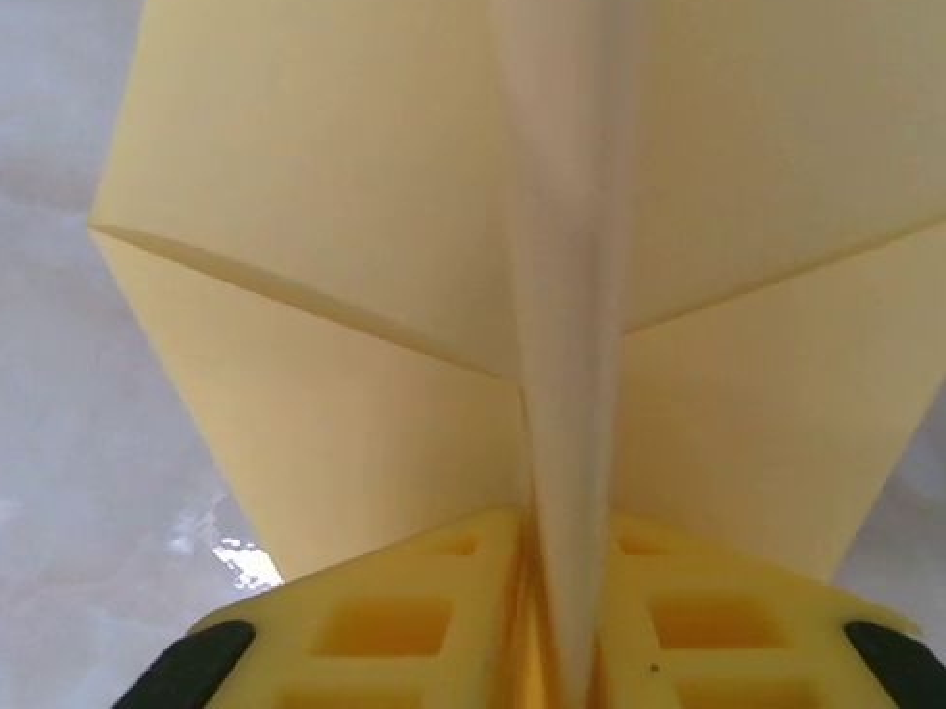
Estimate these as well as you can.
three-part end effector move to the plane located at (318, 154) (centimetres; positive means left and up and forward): (3, 5, 1)
